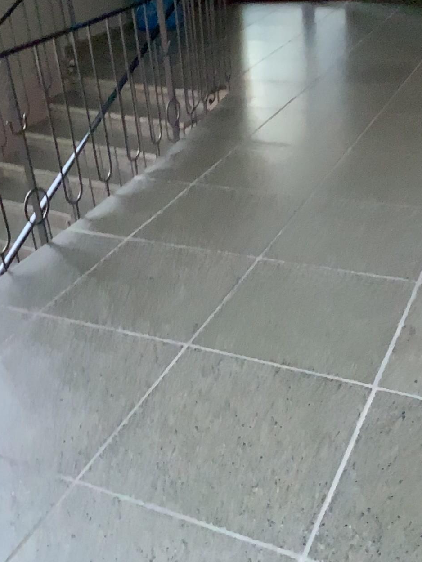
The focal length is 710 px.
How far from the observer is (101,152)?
14.7 feet

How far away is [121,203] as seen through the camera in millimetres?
3726

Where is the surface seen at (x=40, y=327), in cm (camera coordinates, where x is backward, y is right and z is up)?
(-278, -65, -18)

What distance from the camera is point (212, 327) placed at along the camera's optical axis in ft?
8.77

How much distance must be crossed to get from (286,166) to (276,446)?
214 cm

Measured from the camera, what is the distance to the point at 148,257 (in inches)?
126

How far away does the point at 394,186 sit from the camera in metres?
3.58

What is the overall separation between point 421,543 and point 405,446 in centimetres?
32

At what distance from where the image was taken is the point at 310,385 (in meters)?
2.34

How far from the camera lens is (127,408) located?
7.66 feet

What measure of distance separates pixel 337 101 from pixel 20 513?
358cm

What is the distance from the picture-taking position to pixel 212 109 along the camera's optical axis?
4813 millimetres

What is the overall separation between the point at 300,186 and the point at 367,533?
85.6 inches

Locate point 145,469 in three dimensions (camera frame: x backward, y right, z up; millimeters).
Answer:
(-2097, -187, -535)

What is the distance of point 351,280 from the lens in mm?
2862

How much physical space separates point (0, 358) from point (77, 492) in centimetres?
77

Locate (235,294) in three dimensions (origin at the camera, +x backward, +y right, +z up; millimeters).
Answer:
(-2855, 100, -52)

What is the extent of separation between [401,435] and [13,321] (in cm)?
154
